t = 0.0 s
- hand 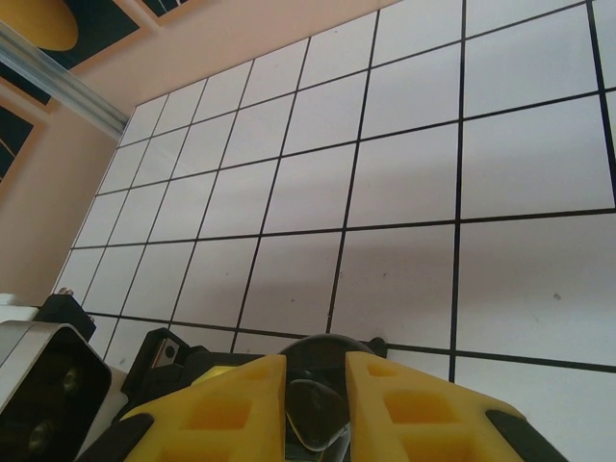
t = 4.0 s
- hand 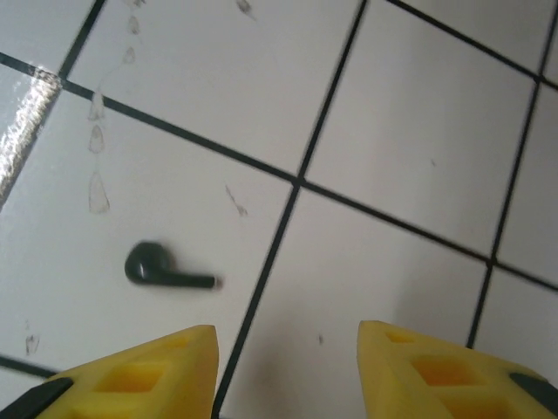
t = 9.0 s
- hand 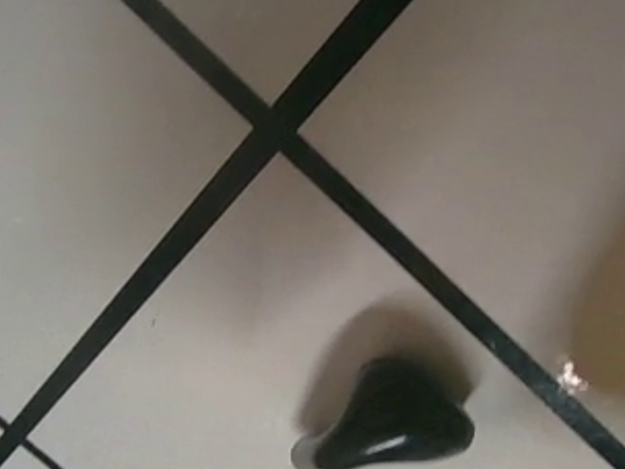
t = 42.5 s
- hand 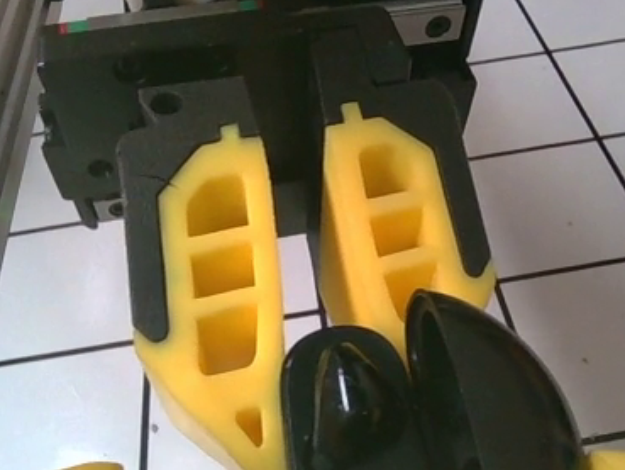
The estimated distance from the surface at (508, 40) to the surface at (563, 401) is 482 mm.
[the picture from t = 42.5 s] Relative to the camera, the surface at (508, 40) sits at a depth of 522 mm.
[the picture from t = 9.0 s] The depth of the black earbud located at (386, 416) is 103 mm.
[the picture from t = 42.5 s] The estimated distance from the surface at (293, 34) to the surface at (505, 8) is 472 mm.
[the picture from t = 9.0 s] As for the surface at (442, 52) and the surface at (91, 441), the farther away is the surface at (91, 441).
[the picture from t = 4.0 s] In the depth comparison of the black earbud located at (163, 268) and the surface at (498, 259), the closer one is the black earbud located at (163, 268).
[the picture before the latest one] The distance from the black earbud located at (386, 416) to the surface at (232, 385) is 32 mm.
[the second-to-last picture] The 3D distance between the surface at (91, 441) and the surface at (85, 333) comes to 28 mm.
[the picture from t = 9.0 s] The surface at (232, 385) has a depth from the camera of 126 mm.
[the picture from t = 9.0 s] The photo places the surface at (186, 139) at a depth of 104 mm.
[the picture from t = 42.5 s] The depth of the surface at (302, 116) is 146 mm.
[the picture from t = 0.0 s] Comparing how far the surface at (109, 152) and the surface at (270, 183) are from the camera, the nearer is the surface at (270, 183).
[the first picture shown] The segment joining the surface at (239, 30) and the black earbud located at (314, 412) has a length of 558 mm.
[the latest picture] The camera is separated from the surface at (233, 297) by 114 mm.
